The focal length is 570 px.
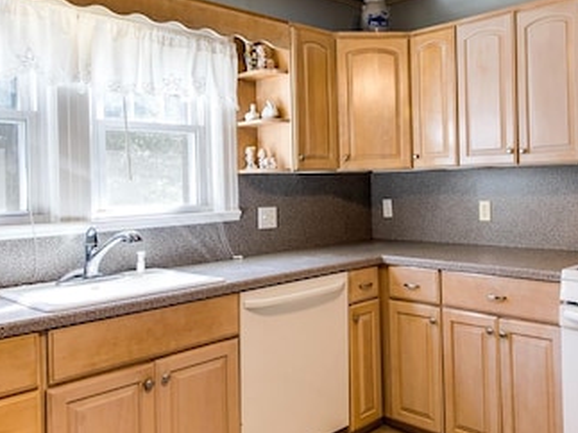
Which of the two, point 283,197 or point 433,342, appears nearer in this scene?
point 433,342

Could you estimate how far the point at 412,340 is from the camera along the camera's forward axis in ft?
8.98

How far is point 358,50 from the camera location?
308cm

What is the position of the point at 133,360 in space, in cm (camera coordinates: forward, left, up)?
(207, 51, -49)

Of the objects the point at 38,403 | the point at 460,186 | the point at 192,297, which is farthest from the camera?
the point at 460,186

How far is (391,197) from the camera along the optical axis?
3.57m

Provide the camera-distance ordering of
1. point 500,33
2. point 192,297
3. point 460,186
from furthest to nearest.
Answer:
point 460,186 → point 500,33 → point 192,297

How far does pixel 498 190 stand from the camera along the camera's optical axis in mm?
2979

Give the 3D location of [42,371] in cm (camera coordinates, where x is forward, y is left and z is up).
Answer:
(188, 72, -46)

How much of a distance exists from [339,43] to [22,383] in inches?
84.9

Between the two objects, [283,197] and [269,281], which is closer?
[269,281]

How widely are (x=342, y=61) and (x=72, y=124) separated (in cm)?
135

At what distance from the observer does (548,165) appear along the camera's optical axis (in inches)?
104

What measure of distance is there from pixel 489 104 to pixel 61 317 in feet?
6.60

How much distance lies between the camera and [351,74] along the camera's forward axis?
3083mm

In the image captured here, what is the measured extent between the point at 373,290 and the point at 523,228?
87cm

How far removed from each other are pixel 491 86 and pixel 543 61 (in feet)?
0.92

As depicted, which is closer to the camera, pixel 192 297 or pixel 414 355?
pixel 192 297

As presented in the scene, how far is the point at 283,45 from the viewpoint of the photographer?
2.91m

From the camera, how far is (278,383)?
249cm

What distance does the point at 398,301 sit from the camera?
280cm

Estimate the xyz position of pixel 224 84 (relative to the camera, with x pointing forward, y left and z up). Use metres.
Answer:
(2.87, 0.29, 0.63)

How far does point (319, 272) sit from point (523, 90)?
4.16ft
